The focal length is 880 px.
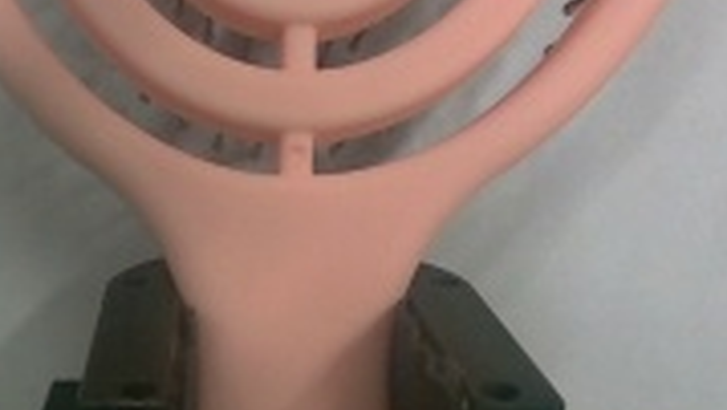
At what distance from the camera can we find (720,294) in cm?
12.1

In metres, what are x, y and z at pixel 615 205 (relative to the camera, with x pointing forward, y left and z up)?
(0.120, -0.031, -0.001)

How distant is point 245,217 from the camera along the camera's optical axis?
0.08 metres

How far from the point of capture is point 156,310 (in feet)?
0.26

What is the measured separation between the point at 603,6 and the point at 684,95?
47mm

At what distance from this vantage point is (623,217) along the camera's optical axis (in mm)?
120

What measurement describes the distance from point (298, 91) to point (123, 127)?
0.01 metres

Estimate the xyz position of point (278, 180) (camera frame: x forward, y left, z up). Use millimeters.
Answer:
(77, 8, 2)

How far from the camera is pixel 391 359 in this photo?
0.08 metres

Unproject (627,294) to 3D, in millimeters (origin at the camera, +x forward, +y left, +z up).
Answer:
(119, -33, -12)

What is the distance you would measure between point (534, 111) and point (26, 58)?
4.3 centimetres

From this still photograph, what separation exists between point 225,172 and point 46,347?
48 mm

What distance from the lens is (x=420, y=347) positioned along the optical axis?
77 millimetres

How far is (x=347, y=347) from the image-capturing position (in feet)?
0.26

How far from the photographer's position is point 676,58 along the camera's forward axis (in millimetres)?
124

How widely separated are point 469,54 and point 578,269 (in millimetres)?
49

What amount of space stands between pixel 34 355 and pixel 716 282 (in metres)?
0.09

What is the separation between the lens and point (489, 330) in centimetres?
8.0
